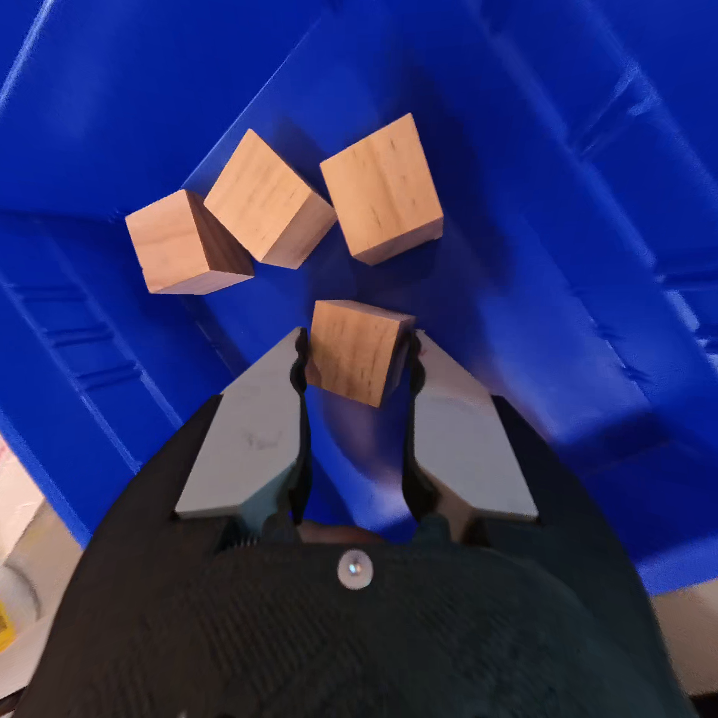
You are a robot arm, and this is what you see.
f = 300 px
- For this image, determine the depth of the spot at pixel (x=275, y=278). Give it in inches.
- Approximately 7.0 in
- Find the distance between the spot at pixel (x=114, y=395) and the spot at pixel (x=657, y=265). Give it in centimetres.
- Approximately 21.1 cm
